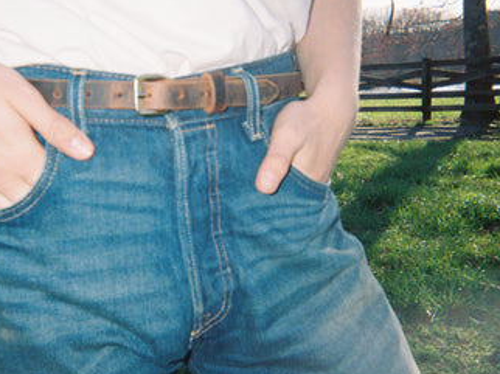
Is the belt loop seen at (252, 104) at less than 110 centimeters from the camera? Yep.
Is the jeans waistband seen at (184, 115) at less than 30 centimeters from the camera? Nope.
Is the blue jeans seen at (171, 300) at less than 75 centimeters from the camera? Yep.
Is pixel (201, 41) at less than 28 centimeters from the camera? Nope.
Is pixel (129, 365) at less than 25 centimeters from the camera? Nope.
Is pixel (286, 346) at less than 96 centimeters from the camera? Yep.
